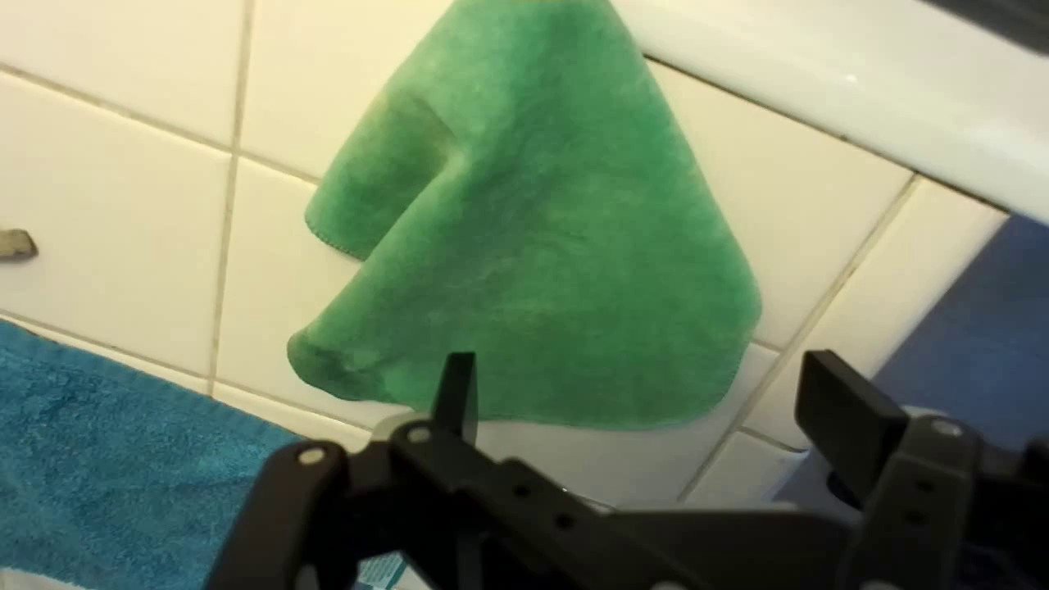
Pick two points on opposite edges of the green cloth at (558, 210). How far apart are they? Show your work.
Real span ~ 14.5 cm
Edges: (316, 192), (727, 224)
Apparent span = sqrt((727 - 316)**2 + (224 - 192)**2) = 412 px
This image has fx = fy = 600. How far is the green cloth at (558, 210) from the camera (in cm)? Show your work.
Distance from the camera = focal length * real span / apparent span = 600 * 14.5 / 412 = 21.1 cm
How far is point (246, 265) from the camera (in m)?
0.245
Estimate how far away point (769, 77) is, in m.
0.196
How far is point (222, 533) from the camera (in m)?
0.315
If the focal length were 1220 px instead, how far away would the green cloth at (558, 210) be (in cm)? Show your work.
Distance from the camera = focal length * real span / apparent span = 1220 * 14.5 / 412 = 42.9 cm
